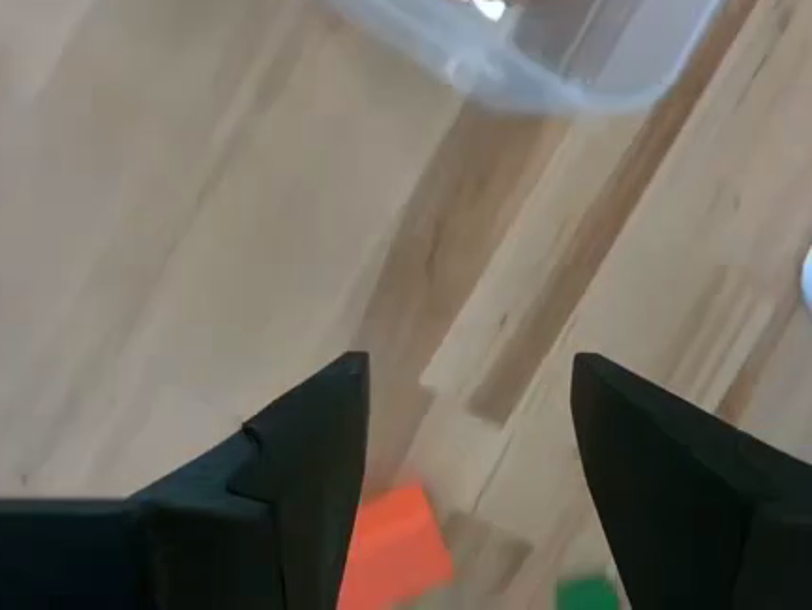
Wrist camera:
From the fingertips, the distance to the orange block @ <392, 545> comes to 158 mm.
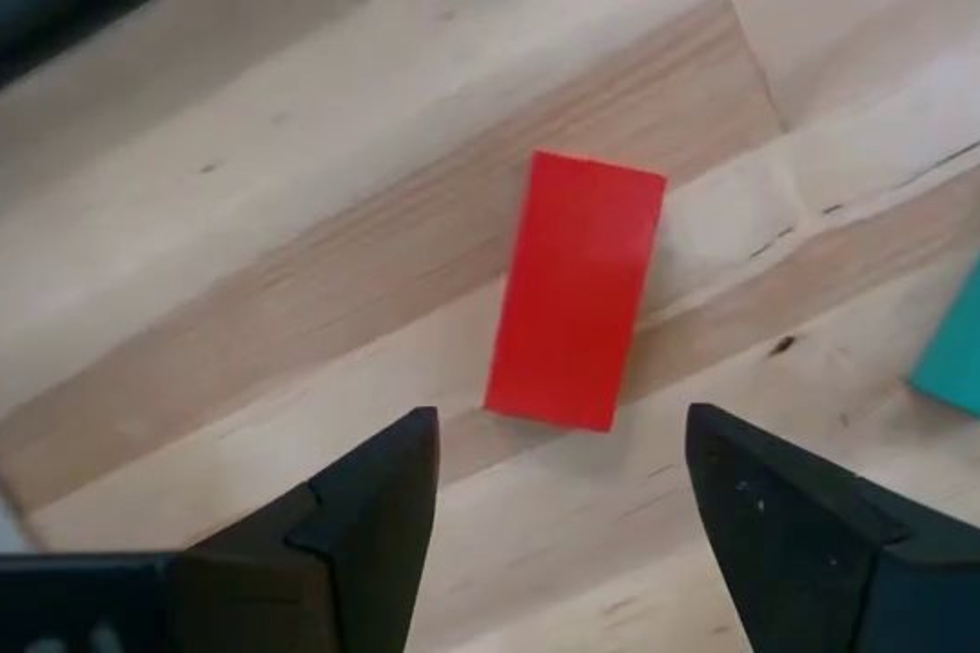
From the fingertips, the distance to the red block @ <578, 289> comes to 38 mm.
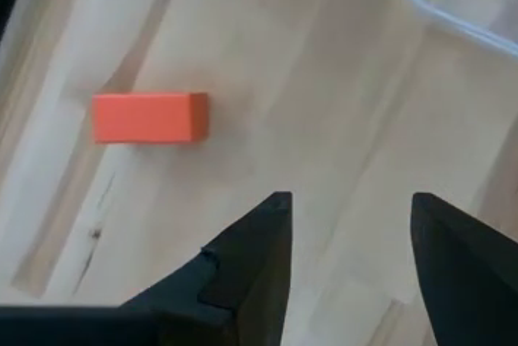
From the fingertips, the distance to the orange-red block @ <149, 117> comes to 199 mm.
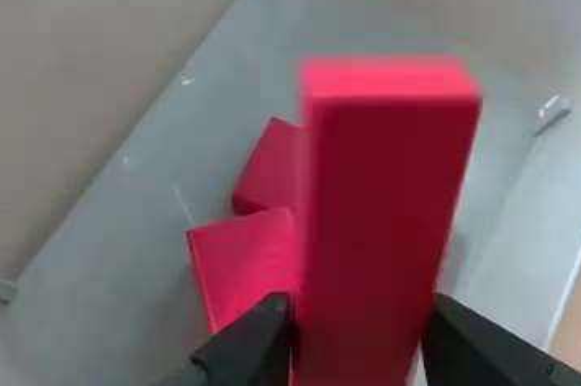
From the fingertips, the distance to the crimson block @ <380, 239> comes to 31 mm.
